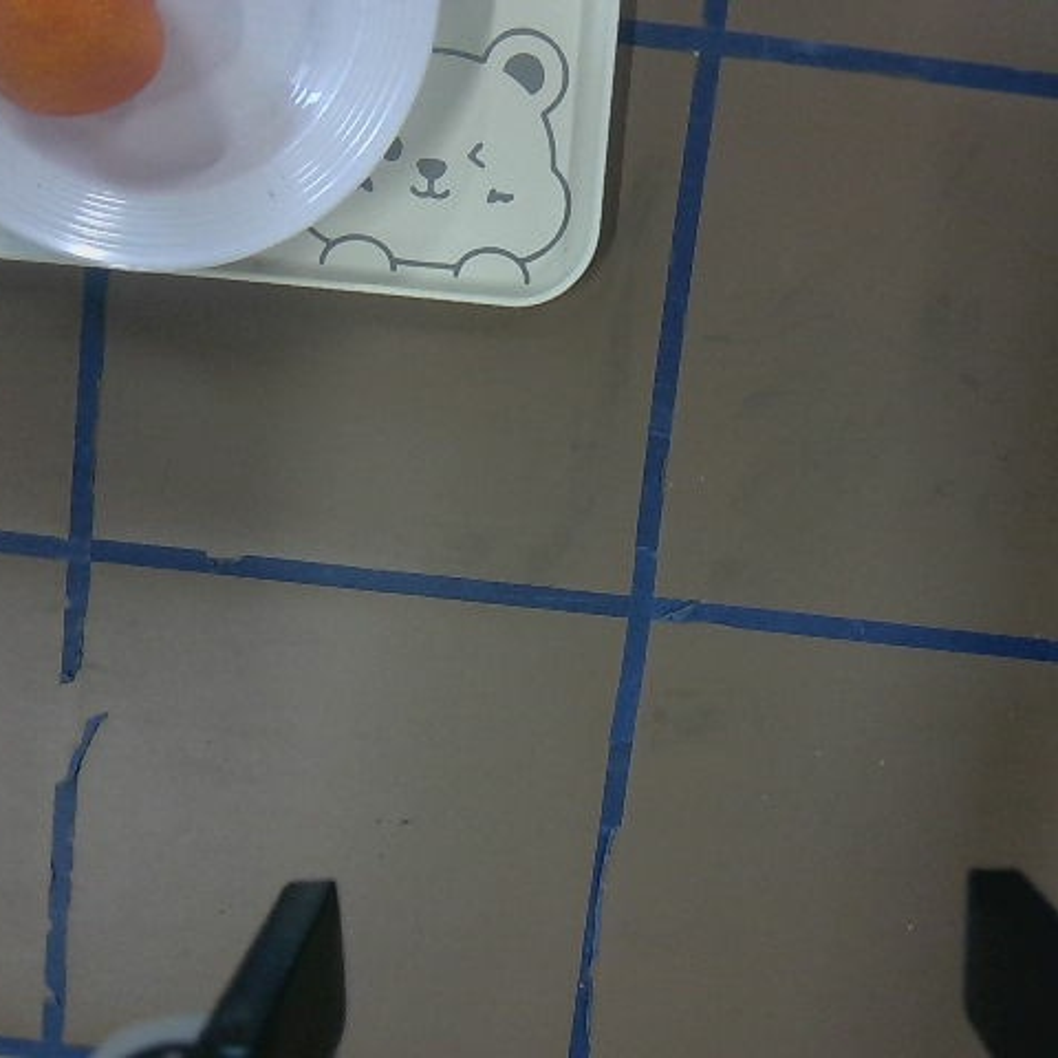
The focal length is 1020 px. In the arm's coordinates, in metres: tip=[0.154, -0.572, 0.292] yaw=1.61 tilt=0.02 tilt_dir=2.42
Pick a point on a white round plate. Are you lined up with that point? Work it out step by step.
White round plate: pixel (274, 104)
Spot straight below the gripper: (592, 608)
Error right in the picture ~ -0.129 m
Error up in the picture ~ 0.212 m
Picture right, in the arm's axes = (cos(yaw), sin(yaw)) = (cos(1.61), sin(1.61)) = (-0.039, 0.999)
Picture up, in the arm's axes = (-sin(yaw), cos(yaw)) = (-0.999, -0.039)
Move = error right * picture right + error up * picture up = -0.129 * (-0.039, 0.999) + 0.212 * (-0.999, -0.039) = (-0.207, -0.137) m
New position = tip + move = (0.154, -0.572) + (-0.207, -0.137) = (-0.053, -0.709) m
Distance to move = sqrt((-0.207)**2 + (-0.137)**2) = 0.248 m
Lined up (within 0.02 m)? 0.248 >= 0.02, so no
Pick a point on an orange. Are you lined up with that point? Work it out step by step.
Orange: pixel (65, 56)
Spot straight below the gripper: (592, 608)
Error right in the picture ~ -0.196 m
Error up in the picture ~ 0.219 m
Picture right, in the arm's axes = (cos(yaw), sin(yaw)) = (cos(1.61), sin(1.61)) = (-0.039, 0.999)
Picture up, in the arm's axes = (-sin(yaw), cos(yaw)) = (-0.999, -0.039)
Move = error right * picture right + error up * picture up = -0.196 * (-0.039, 0.999) + 0.219 * (-0.999, -0.039) = (-0.211, -0.204) m
New position = tip + move = (0.154, -0.572) + (-0.211, -0.204) = (-0.057, -0.776) m
Distance to move = sqrt((-0.211)**2 + (-0.204)**2) = 0.293 m
Lined up (within 0.02 m)? 0.293 >= 0.02, so no
